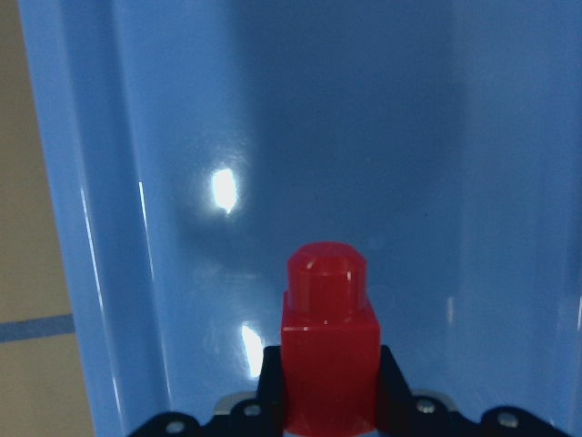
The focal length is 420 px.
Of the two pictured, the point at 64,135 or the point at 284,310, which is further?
the point at 64,135

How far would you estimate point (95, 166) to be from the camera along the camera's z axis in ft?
0.552

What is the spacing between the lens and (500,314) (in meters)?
0.216

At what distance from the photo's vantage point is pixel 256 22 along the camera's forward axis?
178 millimetres

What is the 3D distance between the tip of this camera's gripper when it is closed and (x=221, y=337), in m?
0.067

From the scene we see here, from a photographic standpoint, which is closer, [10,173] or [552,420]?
[10,173]

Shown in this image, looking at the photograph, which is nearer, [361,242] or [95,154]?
[95,154]

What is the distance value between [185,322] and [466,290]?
0.140 meters

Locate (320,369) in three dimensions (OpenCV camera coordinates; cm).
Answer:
(0.8, 4.5, 12.9)

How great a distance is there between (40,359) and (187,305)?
76 millimetres

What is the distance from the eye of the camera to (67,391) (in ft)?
0.681

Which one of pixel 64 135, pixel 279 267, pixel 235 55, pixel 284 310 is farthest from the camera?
pixel 279 267

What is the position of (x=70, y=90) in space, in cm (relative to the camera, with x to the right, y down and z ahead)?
(-8.4, -4.9, 15.8)

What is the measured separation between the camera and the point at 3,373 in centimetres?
20.3

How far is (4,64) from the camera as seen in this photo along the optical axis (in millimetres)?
174

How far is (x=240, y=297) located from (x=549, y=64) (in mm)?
179

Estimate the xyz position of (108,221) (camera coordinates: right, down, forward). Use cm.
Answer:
(-7.7, 0.1, 17.6)

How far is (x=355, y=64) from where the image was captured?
0.606 ft

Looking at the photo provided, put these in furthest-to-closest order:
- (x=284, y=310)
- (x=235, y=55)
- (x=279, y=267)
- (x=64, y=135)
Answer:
(x=279, y=267)
(x=235, y=55)
(x=64, y=135)
(x=284, y=310)

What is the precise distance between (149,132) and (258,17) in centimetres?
6.8

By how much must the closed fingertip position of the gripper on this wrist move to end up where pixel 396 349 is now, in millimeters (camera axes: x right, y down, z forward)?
(40, 8, 55)

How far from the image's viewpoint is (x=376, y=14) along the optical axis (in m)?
0.181

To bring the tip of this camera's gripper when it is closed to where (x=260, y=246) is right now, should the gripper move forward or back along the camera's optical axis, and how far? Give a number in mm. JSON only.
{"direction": "forward", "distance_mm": 39}

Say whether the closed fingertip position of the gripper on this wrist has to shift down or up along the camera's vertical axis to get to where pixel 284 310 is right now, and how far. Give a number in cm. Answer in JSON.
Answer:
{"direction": "up", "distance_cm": 2.8}

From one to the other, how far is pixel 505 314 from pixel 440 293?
37 millimetres

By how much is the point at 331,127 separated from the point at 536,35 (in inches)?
3.94

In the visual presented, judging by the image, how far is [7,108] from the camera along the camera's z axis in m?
0.178
